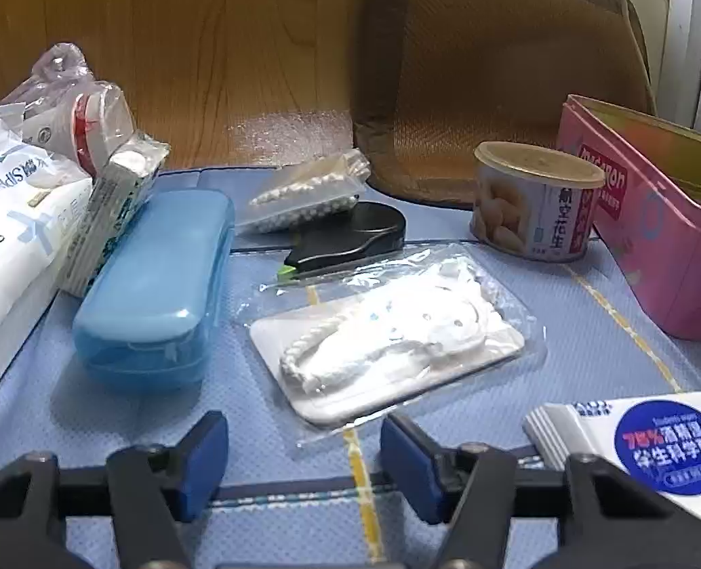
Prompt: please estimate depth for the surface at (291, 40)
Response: 43.7 centimetres

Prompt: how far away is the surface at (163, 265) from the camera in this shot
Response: 18.6 centimetres

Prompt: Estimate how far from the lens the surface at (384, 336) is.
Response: 19.4 centimetres

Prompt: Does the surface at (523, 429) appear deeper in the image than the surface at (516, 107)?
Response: nope

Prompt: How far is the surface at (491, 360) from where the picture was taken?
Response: 19.8 centimetres

